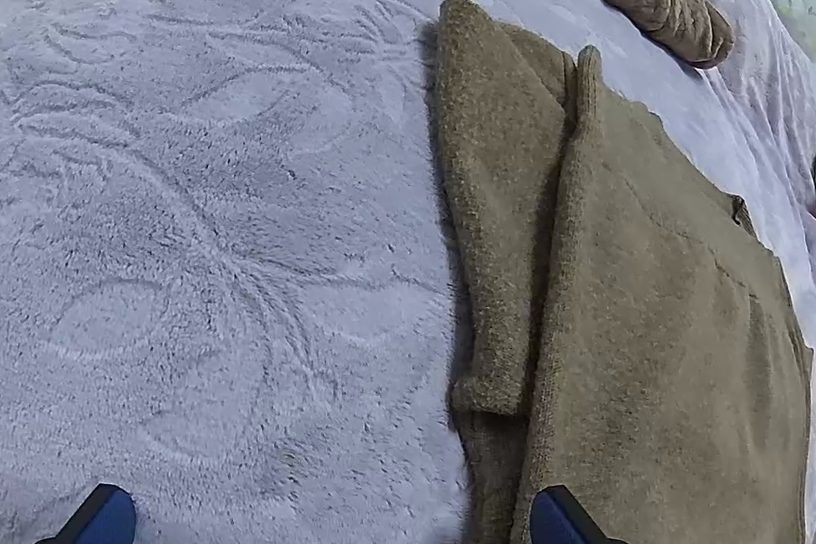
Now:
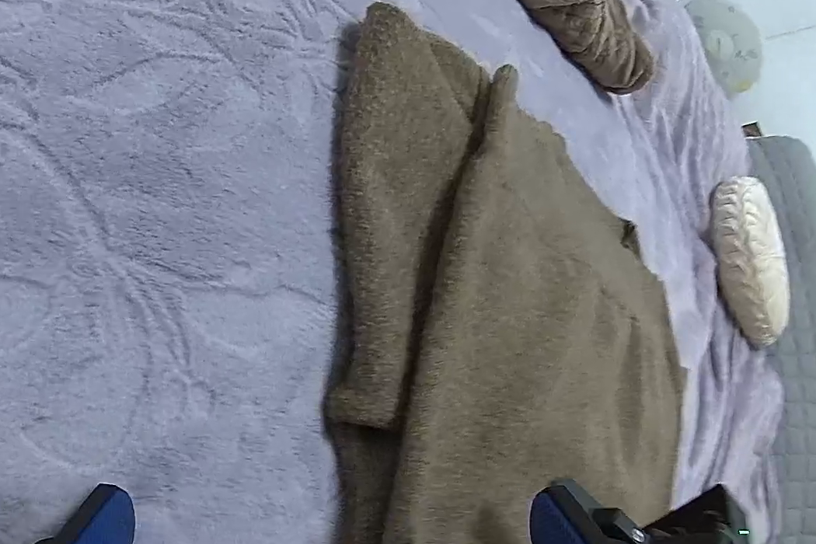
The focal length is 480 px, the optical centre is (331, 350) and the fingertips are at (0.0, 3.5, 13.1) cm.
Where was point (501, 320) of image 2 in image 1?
[620, 301]
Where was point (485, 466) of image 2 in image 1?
[615, 453]
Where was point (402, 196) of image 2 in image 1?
[505, 182]
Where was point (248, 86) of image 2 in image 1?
[338, 90]
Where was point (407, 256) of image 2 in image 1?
[518, 241]
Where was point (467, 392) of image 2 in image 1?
[591, 376]
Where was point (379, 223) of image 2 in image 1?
[485, 209]
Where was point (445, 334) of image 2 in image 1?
[564, 316]
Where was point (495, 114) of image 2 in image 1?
[586, 95]
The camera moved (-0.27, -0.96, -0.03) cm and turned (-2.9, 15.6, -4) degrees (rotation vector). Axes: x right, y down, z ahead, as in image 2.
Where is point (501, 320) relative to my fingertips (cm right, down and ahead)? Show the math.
In image 1: (620, 301)
Lens distortion: too large to triangulate
Estimated depth: about 17.6 cm
Right of the camera: about 6.5 cm
Down from the camera: about -1.2 cm
Offset = (right, down, depth) - fingertips = (6.5, -1.2, 17.6) - (0.0, 3.5, 13.1) = (6.5, -4.7, 4.5) cm
Between the fingers? no
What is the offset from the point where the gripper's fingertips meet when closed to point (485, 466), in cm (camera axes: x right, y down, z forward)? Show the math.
In image 1: (615, 453)
Lens distortion: too large to triangulate
Estimated depth: about 15.8 cm
Right of the camera: about 5.4 cm
Down from the camera: about 4.1 cm
Offset = (right, down, depth) - fingertips = (5.4, 4.1, 15.8) - (0.0, 3.5, 13.1) = (5.4, 0.6, 2.7) cm
Between the fingers? no
